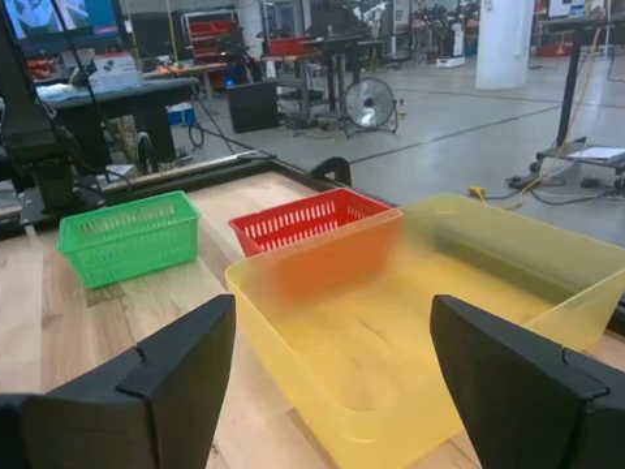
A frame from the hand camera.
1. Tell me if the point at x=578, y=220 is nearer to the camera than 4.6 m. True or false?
True
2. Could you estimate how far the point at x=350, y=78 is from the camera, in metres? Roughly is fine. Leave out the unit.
4.93
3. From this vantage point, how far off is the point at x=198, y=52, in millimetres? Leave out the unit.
4381
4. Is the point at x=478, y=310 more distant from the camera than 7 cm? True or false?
True
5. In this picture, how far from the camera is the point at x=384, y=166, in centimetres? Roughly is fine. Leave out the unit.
352
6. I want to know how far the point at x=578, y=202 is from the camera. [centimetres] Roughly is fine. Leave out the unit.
261
